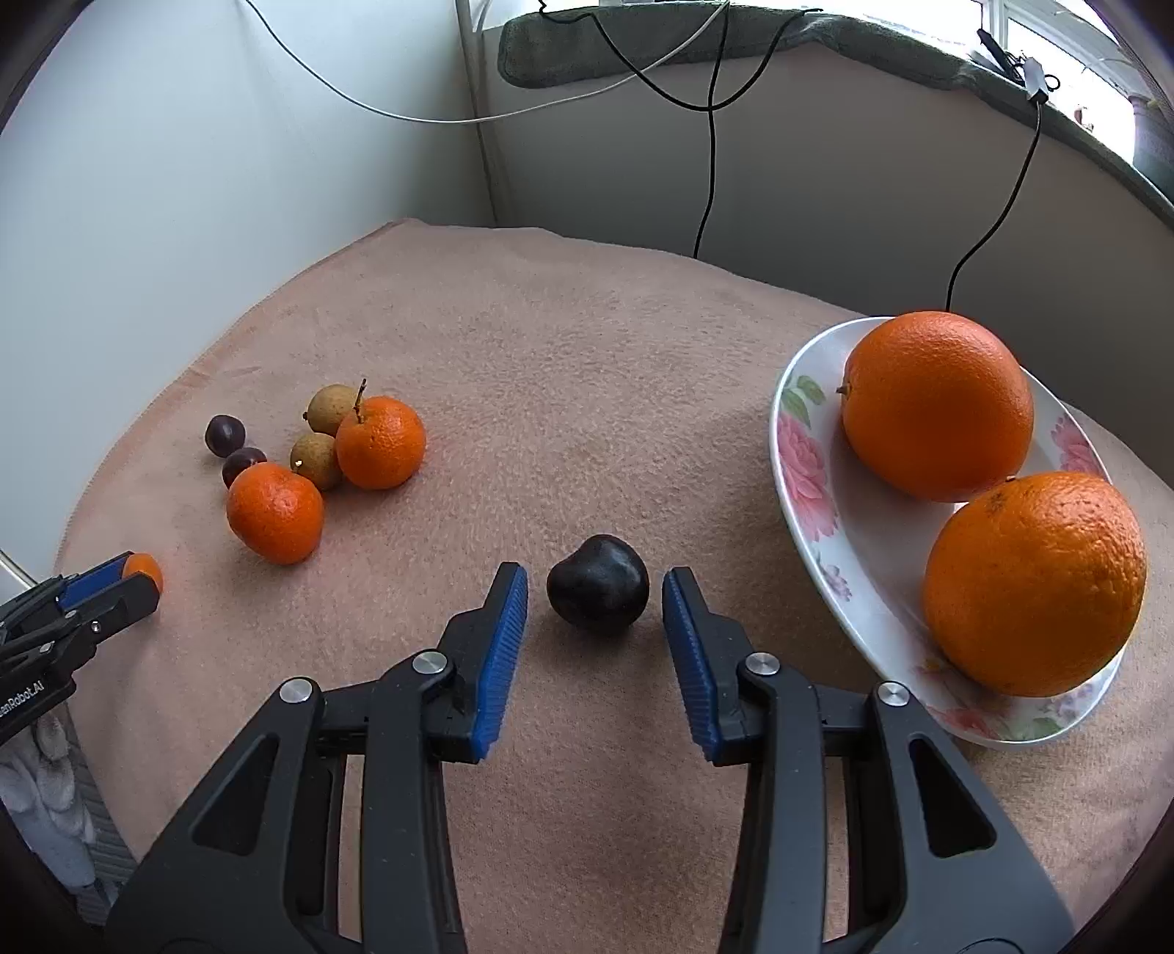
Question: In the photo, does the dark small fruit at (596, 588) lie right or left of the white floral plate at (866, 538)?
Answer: Left

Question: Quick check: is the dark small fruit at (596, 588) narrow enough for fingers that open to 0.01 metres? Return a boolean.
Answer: False

